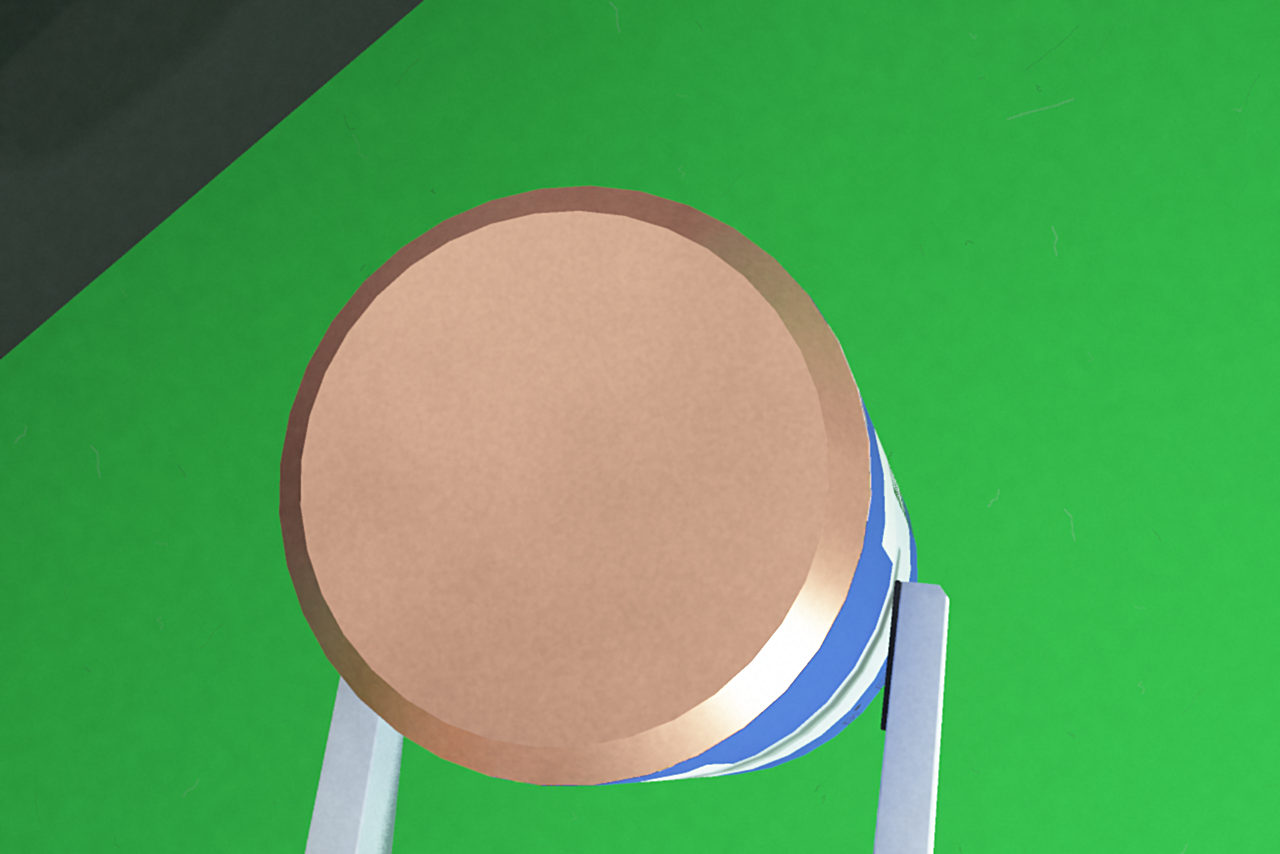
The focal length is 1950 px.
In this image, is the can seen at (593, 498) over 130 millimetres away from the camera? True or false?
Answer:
True.
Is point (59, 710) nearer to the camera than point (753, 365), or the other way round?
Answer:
Point (753, 365).
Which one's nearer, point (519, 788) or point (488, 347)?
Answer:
Point (488, 347).
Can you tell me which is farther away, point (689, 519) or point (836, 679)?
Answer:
Point (836, 679).
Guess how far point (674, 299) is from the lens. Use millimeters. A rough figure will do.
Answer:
Roughly 210 millimetres.
